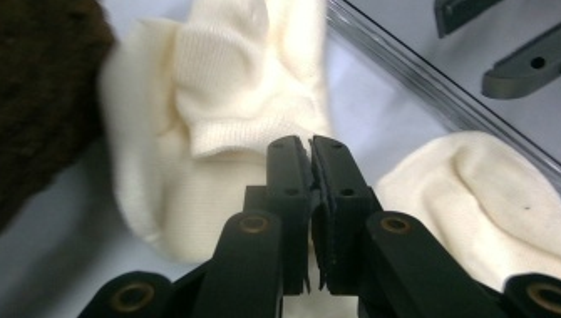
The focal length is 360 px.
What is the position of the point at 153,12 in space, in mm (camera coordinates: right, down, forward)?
(-49, -56, 135)

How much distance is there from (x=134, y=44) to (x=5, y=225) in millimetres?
69

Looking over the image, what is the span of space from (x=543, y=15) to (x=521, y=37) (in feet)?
0.063

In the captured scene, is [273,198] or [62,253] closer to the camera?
[273,198]

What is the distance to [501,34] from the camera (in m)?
0.161

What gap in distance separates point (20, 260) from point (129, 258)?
3.1cm

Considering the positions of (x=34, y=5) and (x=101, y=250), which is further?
(x=101, y=250)

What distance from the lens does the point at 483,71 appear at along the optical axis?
0.504 feet

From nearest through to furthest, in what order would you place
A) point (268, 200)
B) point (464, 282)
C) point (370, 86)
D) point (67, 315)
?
point (464, 282)
point (268, 200)
point (67, 315)
point (370, 86)

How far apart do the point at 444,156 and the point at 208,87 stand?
0.074 meters

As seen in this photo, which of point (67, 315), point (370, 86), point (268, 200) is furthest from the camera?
point (370, 86)

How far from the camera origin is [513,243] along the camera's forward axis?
0.391 feet

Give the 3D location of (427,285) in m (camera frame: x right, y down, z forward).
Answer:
(0.022, 0.019, 0.055)

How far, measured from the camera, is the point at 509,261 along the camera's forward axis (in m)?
0.117

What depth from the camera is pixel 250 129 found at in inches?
3.80

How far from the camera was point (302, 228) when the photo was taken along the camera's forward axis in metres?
0.076

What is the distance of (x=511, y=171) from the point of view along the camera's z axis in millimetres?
115

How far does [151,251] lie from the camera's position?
4.35 inches

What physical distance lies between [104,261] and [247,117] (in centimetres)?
6.3

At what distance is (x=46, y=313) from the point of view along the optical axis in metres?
0.105

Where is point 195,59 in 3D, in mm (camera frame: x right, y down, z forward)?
(-22, -26, 92)
